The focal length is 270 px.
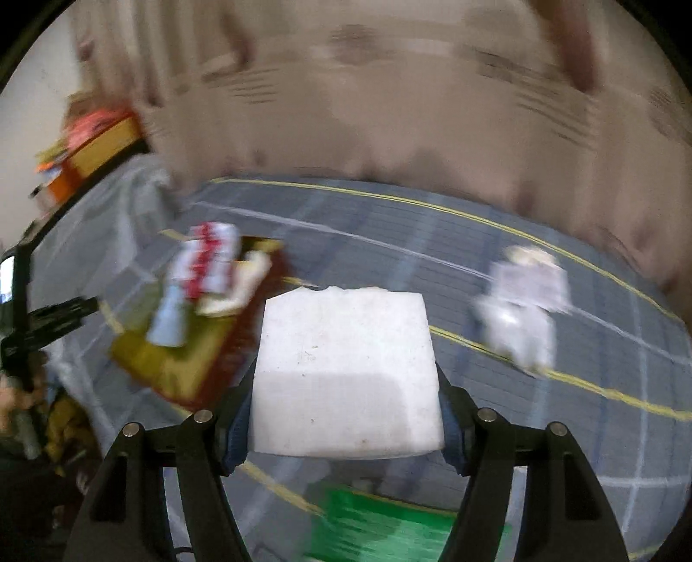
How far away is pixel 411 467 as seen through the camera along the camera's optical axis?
0.189 m

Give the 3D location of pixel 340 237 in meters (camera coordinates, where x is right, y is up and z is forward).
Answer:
(-0.007, 0.083, 0.390)

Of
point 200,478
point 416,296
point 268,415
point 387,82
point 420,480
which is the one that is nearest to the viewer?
point 200,478

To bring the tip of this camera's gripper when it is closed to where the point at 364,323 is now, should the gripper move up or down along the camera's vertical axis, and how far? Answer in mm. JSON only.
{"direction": "up", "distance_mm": 25}

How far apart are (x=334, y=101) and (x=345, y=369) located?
0.443 meters

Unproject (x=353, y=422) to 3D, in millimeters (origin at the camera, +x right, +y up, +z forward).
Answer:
(3, -43, 82)

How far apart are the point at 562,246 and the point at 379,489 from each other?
426mm

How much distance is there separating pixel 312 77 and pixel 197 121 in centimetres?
34.1

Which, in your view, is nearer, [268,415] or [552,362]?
[268,415]

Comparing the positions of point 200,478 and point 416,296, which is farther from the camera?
point 416,296

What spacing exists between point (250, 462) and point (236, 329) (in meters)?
0.136

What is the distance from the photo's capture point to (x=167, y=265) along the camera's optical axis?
40.7cm

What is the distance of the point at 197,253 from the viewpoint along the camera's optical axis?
1.006 ft

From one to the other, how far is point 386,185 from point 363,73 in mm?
209

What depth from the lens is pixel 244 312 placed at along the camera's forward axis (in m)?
0.267

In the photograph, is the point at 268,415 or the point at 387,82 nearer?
the point at 268,415

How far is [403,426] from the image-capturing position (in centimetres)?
8.1

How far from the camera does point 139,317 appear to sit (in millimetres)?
332

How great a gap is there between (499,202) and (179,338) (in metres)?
0.521

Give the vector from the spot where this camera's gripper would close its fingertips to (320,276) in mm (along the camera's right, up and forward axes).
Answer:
(-33, 59, 216)

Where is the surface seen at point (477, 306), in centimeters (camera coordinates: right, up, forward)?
(15.5, -1.5, 28.4)

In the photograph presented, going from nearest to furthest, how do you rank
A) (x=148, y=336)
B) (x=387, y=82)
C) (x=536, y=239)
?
1. (x=148, y=336)
2. (x=387, y=82)
3. (x=536, y=239)

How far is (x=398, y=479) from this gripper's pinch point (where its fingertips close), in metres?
0.140

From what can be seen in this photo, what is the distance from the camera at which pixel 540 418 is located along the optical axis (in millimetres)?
192

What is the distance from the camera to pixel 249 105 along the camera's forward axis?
42.6cm

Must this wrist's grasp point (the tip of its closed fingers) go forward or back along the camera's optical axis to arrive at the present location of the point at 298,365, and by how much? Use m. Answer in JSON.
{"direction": "back", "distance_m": 0.035}

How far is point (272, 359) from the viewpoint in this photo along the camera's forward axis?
95 mm
